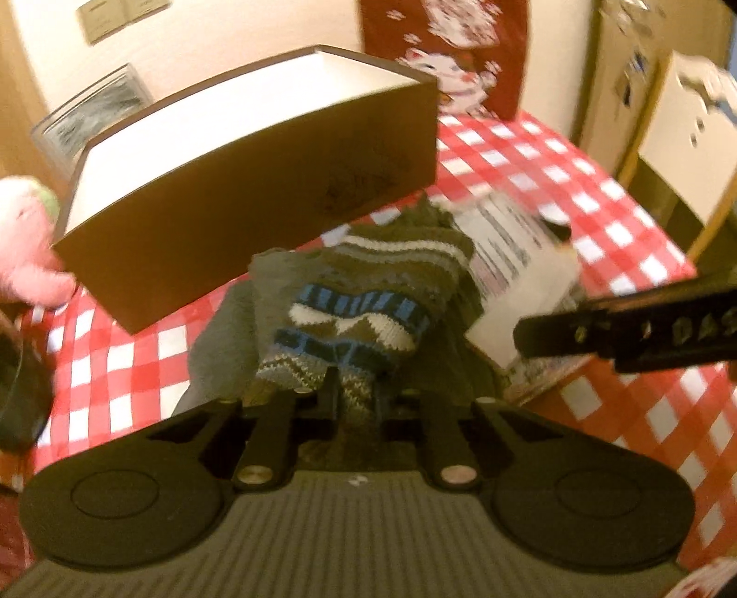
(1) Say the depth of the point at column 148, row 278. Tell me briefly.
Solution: Depth: 8.9 inches.
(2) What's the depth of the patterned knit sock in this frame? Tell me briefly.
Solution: Looks like 6.4 inches.
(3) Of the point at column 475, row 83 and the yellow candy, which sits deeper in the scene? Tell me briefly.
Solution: The camera can't see the yellow candy from here.
